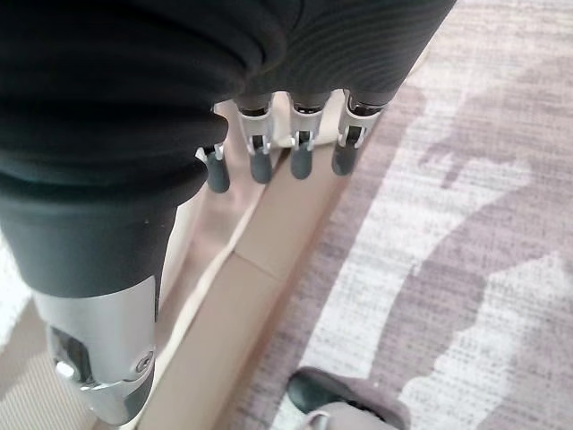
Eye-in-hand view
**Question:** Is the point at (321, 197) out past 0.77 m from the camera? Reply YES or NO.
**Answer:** NO

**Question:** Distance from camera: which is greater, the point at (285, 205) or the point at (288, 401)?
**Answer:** the point at (288, 401)

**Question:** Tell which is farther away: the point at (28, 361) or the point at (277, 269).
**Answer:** the point at (277, 269)

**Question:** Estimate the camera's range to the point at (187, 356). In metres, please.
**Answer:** 0.310 m

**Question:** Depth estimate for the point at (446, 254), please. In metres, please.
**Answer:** 0.560 m

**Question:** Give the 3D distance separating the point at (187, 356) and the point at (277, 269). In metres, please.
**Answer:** 0.143 m

